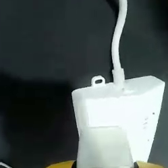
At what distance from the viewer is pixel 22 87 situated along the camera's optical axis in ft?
0.416

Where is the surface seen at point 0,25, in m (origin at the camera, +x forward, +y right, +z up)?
(0.101, -0.073, 0.051)

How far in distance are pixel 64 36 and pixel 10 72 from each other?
58 mm

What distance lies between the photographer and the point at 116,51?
5.37 inches

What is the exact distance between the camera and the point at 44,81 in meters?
0.132

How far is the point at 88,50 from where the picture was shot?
13.4 cm

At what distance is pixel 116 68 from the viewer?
141 millimetres

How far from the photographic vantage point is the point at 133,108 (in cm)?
13.0

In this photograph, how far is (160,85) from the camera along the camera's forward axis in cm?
14.1

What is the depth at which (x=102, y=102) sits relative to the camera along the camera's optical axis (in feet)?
0.401

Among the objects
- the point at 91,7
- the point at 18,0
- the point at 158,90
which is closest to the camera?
the point at 18,0

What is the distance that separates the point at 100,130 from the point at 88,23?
0.325 ft

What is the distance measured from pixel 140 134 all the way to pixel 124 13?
0.437ft

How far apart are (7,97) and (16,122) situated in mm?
30

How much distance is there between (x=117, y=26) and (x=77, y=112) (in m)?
0.091

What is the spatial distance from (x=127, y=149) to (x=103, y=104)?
4.3cm

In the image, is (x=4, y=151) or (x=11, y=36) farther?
(x=4, y=151)

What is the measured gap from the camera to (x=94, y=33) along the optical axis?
0.423 feet

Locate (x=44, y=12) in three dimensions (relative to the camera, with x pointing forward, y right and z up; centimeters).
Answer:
(10.9, -3.6, 6.2)

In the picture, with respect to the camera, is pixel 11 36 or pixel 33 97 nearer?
pixel 11 36

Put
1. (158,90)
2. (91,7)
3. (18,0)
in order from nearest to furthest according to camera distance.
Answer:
(18,0) → (91,7) → (158,90)

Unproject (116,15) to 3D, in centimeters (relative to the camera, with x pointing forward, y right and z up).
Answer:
(12.8, 2.9, 6.9)

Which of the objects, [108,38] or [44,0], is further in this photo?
[108,38]
